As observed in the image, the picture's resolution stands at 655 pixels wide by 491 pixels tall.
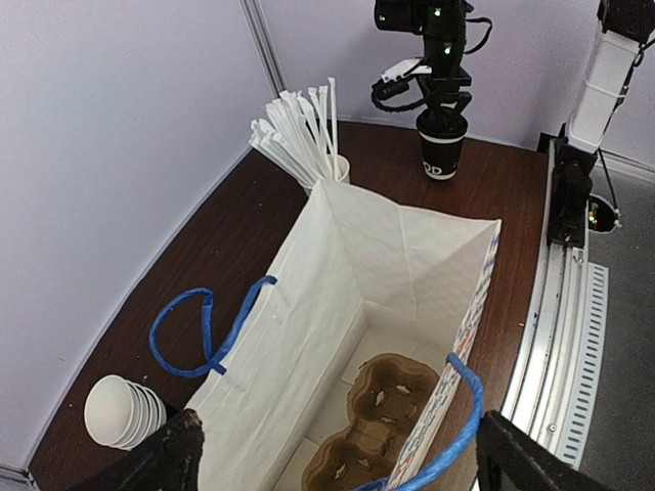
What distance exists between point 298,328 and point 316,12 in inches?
29.46

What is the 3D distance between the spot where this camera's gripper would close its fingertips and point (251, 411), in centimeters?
19.4

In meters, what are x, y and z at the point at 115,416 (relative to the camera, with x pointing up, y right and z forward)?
(-0.189, -0.260, 0.317)

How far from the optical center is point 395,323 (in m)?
0.445

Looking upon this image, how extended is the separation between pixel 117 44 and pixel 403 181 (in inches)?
25.10

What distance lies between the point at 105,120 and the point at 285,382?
0.585m

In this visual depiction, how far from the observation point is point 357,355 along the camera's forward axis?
46.9 cm

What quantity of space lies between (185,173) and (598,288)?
852 mm

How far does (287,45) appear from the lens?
796 mm

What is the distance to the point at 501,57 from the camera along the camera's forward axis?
573 millimetres

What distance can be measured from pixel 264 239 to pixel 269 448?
0.407 metres

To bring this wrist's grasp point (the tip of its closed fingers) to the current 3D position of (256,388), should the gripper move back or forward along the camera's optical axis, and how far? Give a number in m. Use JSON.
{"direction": "forward", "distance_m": 0.160}

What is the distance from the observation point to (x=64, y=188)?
487 mm

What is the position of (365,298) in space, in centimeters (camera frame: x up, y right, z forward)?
(-5.3, 3.6, 42.5)

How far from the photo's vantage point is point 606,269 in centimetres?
44.6

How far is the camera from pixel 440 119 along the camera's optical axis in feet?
1.711

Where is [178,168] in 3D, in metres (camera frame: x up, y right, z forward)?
(0.200, -0.360, 0.713)

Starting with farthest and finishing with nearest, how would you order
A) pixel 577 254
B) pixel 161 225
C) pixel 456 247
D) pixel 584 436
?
pixel 161 225 → pixel 577 254 → pixel 584 436 → pixel 456 247

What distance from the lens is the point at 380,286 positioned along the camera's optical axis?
37.8cm

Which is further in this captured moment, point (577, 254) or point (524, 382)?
point (577, 254)

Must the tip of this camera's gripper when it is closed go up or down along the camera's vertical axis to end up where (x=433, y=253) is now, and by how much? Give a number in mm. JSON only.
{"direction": "up", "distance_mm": 55}

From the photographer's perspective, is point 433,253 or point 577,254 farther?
point 577,254

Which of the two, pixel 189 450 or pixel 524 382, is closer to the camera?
pixel 189 450

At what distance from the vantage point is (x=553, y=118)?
61.4 cm

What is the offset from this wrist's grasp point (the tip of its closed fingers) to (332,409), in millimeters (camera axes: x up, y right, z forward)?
(-153, -7, 337)

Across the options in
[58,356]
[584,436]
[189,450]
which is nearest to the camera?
[189,450]

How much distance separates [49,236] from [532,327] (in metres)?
0.820
